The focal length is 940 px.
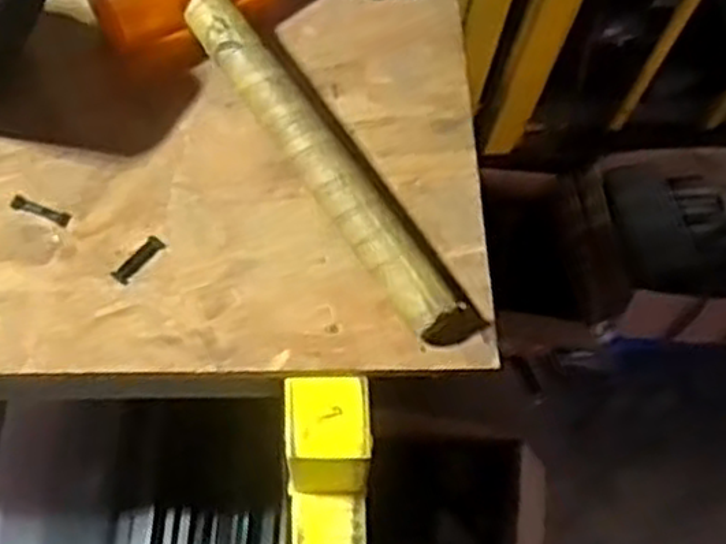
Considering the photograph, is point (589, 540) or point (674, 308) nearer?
point (674, 308)

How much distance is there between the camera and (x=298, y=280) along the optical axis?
1.688 feet

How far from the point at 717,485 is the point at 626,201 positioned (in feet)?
1.579

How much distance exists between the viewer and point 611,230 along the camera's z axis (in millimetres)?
1362

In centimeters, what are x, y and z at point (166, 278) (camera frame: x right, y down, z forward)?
(-10.7, 0.3, 50.7)

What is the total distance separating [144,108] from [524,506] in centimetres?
82.6

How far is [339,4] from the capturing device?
59.0 cm

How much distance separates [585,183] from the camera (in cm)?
138.4

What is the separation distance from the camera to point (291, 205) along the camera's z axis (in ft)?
1.745

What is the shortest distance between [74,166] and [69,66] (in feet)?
0.212

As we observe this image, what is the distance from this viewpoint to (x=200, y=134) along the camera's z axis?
0.547m

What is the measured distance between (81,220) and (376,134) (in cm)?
17.6

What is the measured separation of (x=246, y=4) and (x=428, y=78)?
121mm

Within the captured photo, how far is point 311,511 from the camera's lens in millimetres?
564

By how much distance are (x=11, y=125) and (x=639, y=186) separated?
1.024m

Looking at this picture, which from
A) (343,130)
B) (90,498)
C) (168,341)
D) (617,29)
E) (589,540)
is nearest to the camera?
(168,341)

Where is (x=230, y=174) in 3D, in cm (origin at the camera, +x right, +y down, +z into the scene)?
(-7.6, -5.6, 53.9)

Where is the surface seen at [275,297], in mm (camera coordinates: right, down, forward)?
(-48, 14, 510)

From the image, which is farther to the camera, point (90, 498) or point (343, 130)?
point (90, 498)

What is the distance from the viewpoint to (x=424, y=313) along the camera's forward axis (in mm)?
482

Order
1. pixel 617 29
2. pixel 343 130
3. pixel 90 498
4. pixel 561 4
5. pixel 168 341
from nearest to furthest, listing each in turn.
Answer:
pixel 168 341 < pixel 343 130 < pixel 90 498 < pixel 561 4 < pixel 617 29

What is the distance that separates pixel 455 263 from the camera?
0.520 m

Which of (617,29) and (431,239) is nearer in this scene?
(431,239)
